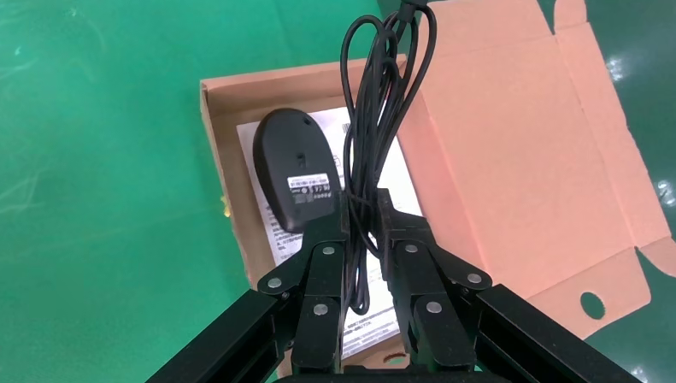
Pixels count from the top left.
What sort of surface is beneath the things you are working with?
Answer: A smooth, shiny green surface
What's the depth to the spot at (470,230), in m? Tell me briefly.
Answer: Maybe 0.303 m.
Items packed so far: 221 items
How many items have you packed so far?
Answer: 221 items
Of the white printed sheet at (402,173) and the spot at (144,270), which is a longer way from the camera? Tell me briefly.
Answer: That would be the white printed sheet at (402,173).
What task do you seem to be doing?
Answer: Packing or unpacking a computer mouse
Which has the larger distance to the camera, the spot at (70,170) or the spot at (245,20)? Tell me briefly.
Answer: It's the spot at (245,20).
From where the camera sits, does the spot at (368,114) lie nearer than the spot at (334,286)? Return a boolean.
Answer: False
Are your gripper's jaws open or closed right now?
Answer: They are nearly closed, with a bundle of black cable between them.
